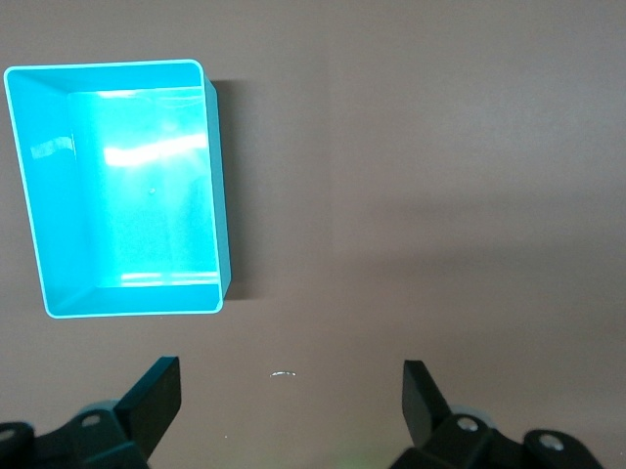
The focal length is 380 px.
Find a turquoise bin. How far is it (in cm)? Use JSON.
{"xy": [118, 139], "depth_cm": 56.4}
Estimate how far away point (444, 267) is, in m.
0.604
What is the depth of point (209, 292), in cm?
57.7
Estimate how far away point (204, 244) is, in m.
0.597
